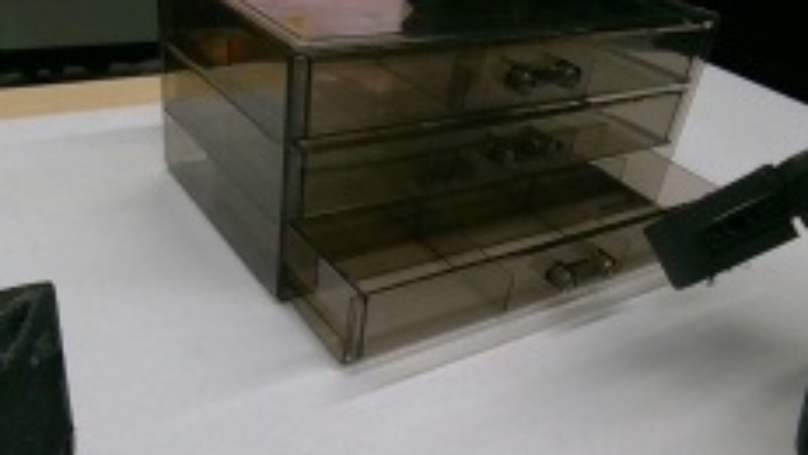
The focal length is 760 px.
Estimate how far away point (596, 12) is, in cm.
34.6
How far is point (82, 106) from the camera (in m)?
0.469
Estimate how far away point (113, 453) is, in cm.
23.7
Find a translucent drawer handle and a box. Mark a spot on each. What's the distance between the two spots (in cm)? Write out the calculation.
Translucent drawer handle: pixel (557, 71), depth ≈ 32.6 cm
Box: pixel (428, 103), depth ≈ 29.7 cm
Gap in the image plane ≈ 6.1 cm
Depth gap = 32.6 - 29.7 = 2.9 cm
Total distance = √(gap in the image plane² + depth gap²) = √(6.1² + 2.9²) = 6.8 cm
